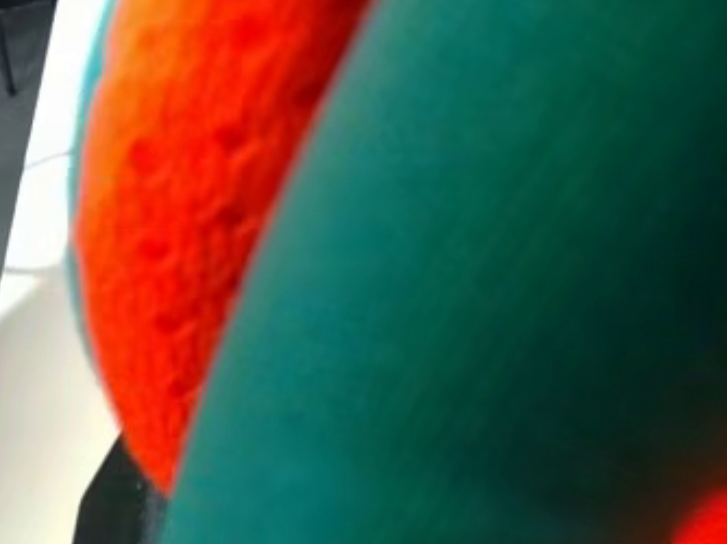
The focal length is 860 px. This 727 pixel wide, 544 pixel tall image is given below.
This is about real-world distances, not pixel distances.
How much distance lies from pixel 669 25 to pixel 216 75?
27mm

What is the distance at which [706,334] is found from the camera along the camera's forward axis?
2.19 inches

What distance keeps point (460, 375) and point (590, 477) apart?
0.013 meters

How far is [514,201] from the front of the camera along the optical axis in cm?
5.0

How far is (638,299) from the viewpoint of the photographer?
53mm

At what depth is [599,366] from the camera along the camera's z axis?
5.4 cm

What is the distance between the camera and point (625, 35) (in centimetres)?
4.8

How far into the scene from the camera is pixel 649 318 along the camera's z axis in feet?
0.176

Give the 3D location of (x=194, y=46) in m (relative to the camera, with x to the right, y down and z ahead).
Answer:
(-0.011, -0.015, 0.056)

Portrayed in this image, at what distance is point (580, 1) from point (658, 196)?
0.012 metres

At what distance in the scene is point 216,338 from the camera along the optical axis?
60 mm

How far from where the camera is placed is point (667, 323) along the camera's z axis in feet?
0.178

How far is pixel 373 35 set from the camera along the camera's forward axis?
0.051 m

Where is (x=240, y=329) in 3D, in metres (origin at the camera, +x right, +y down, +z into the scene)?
(-0.008, 0.004, 0.055)

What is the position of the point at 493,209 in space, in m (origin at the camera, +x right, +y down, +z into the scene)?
(0.007, -0.004, 0.050)
